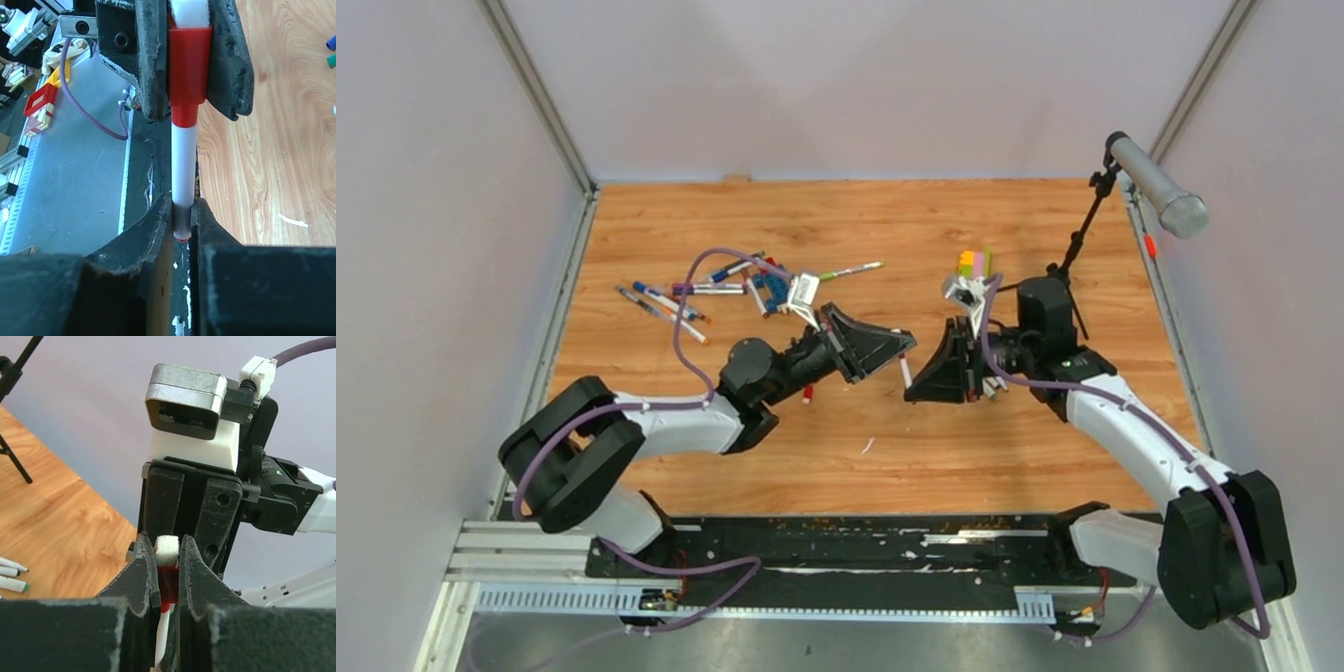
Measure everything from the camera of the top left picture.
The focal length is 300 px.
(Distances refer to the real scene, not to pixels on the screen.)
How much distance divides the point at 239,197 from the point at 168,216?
25.4cm

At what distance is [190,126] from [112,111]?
21.68 inches

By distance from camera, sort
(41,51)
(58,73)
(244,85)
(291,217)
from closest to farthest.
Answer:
(244,85)
(291,217)
(58,73)
(41,51)

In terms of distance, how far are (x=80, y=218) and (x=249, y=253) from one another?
0.539 m

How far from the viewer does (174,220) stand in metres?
0.128

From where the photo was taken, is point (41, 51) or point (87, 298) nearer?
point (87, 298)

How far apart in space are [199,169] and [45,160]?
456mm

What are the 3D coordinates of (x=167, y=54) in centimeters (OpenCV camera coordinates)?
(0.0, -3.0, 7.9)

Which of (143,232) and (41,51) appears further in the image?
(41,51)

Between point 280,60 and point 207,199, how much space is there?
0.214 m

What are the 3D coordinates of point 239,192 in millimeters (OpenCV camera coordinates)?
(86, 30, 355)

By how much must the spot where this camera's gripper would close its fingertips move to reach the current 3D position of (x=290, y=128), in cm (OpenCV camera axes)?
(13.7, -6.4, 19.5)

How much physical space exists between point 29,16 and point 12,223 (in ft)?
3.289

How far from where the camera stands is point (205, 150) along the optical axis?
41.9 centimetres

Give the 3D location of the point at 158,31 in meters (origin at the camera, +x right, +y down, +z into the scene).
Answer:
(-0.002, -0.034, 0.076)

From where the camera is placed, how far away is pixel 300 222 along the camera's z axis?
294mm

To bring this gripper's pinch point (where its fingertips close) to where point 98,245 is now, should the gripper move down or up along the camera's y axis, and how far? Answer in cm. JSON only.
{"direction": "down", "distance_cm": 10.3}

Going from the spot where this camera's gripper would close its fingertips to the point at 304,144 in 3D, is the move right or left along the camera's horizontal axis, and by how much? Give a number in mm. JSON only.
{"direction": "right", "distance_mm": 146}

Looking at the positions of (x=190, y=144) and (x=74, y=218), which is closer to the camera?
(x=190, y=144)

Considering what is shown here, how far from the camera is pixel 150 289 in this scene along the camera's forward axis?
0.064 metres

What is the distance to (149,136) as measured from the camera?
0.508 meters

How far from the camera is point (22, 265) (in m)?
0.034

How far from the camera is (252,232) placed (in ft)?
1.063

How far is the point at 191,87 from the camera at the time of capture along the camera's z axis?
8.5 centimetres

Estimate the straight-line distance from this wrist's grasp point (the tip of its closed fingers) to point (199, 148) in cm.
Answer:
28.5

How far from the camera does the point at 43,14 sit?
128.9cm

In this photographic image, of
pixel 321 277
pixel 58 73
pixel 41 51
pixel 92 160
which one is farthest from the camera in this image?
pixel 41 51
